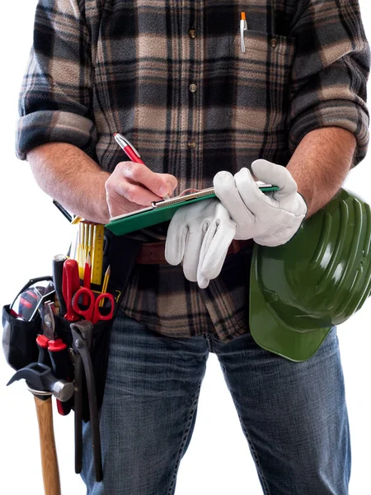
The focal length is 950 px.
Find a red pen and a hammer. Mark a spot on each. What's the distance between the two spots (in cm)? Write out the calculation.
Red pen: pixel (130, 152), depth ≈ 151.3 cm
Hammer: pixel (44, 416), depth ≈ 168.5 cm
Difference in the image plane ≈ 48.1 cm
Depth difference = 168.5 - 151.3 = 17.2 cm
Distance = sqrt(difference in the image plane^2 + depth difference^2) = sqrt(48.1^2 + 17.2^2) = 51.1 cm
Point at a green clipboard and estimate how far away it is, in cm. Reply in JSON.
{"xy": [163, 210], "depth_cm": 135.5}
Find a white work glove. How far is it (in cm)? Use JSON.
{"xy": [261, 205], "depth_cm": 136.7}
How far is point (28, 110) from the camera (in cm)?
168.5
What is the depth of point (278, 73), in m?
1.673
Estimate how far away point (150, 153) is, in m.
1.654
